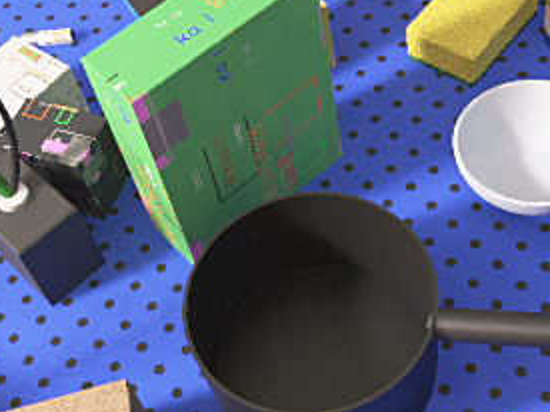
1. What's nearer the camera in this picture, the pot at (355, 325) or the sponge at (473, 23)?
the pot
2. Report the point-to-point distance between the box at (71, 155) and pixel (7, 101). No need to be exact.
100 mm
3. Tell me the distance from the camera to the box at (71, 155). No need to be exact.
783 mm
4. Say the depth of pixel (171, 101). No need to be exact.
651 mm
